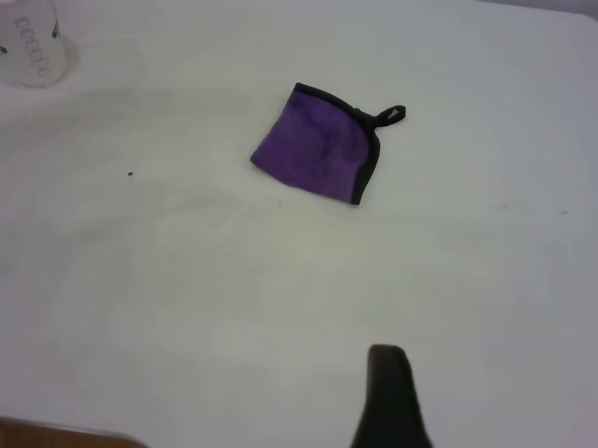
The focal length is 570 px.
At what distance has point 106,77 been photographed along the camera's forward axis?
25.28 inches

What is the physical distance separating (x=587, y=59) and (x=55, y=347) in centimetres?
65.7

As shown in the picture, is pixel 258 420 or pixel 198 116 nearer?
pixel 258 420

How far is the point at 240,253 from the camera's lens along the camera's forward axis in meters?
0.53

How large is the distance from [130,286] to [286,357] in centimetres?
15.4

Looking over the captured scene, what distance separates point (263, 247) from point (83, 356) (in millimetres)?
180

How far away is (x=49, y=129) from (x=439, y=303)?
43.3cm

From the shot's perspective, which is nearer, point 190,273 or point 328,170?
point 190,273

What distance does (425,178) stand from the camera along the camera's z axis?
0.58 m

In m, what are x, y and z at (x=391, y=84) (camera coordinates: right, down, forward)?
(0.111, -0.165, 0.651)

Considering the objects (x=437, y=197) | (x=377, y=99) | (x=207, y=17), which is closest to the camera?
(x=437, y=197)

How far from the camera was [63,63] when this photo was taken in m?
0.64

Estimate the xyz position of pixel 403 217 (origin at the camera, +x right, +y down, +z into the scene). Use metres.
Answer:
(0.107, -0.012, 0.558)

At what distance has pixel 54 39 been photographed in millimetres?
606

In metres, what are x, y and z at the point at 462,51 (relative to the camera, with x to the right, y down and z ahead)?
(0.201, -0.211, 0.682)

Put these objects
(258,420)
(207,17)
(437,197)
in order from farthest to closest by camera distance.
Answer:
(207,17), (437,197), (258,420)

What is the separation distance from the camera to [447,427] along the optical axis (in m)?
0.45

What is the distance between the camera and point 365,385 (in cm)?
47.0

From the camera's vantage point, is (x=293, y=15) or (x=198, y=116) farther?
(x=293, y=15)

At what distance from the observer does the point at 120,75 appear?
0.65 metres

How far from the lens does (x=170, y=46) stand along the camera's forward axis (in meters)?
0.67

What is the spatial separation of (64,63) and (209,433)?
1.433 ft

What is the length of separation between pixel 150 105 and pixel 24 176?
14.9 centimetres
